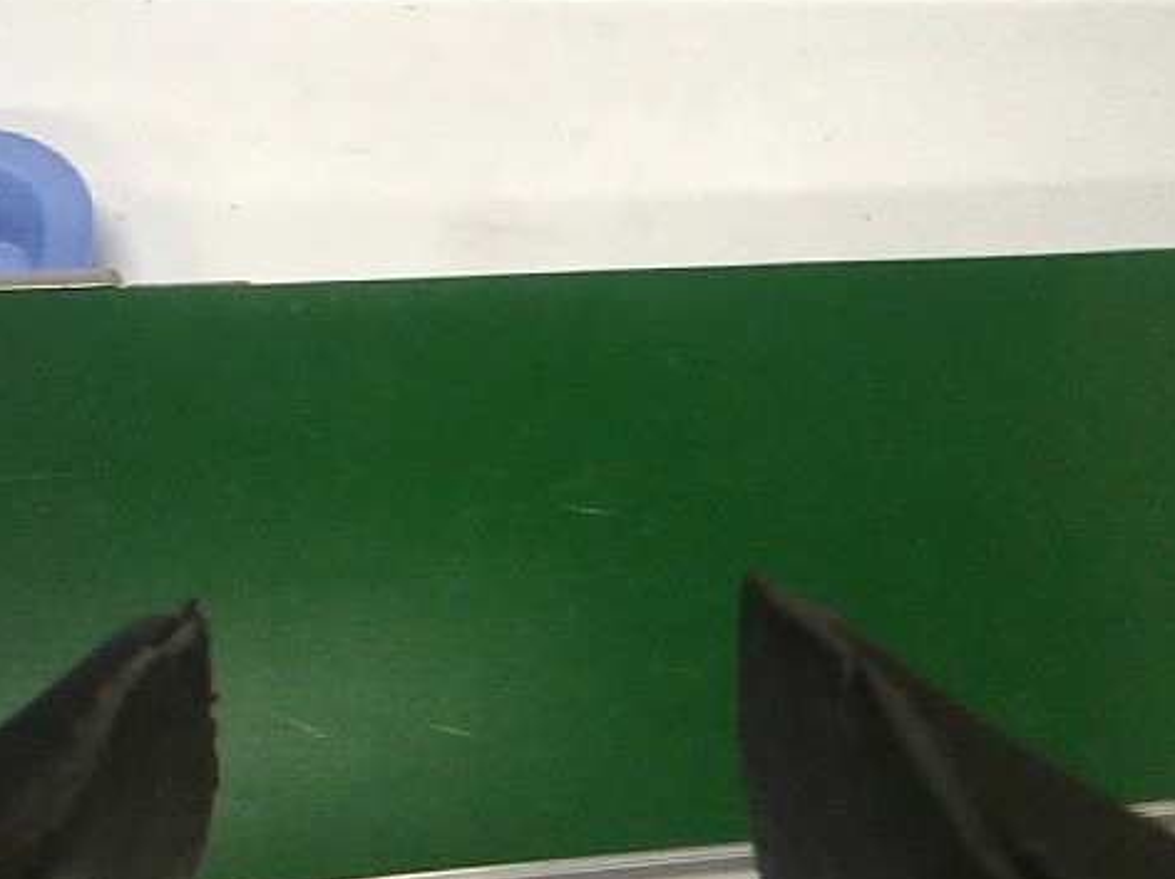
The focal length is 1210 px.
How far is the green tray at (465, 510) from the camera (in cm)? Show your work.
True span ≈ 14.7 cm
Edge pixels: (480, 278), (500, 864)
Span in pixels = sqrt((500 - 480)^2 + (864 - 278)^2) = 586 px
Depth = focal length * true span / span in pixels = 1210 * 14.7 / 586 = 30.4 cm
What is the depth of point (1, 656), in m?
0.275
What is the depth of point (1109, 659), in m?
0.297
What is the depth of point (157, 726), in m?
0.101
